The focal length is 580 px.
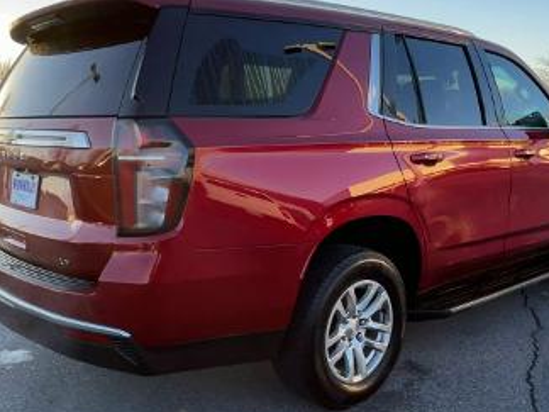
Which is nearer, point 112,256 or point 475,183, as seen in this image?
point 112,256

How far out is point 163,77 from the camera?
2257mm

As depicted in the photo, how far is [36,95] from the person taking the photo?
2.83 meters

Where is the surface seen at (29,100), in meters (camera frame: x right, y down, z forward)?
(-1.18, -0.51, 2.86)

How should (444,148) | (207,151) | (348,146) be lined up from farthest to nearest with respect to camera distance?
1. (444,148)
2. (348,146)
3. (207,151)

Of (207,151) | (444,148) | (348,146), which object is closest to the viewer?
(207,151)

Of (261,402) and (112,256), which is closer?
(112,256)

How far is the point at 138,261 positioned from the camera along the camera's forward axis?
7.25 ft

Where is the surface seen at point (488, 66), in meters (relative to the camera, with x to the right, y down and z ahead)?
(1.40, -0.91, 3.74)

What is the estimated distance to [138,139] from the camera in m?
2.18

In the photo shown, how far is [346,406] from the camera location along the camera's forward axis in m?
2.85

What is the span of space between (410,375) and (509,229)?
1.18 meters

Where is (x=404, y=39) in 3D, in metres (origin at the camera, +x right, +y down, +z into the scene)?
(0.72, -0.92, 3.18)

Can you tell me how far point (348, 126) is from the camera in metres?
2.69

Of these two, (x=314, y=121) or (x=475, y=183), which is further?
(x=475, y=183)

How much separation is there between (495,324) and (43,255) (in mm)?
2991

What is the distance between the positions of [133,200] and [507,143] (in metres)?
2.46

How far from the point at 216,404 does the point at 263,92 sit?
5.20 feet

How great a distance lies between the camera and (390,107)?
2.97m

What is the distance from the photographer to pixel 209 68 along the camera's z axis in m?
2.36

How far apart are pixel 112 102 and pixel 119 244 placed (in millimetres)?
566

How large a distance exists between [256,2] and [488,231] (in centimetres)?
200

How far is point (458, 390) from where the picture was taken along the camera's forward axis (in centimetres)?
308
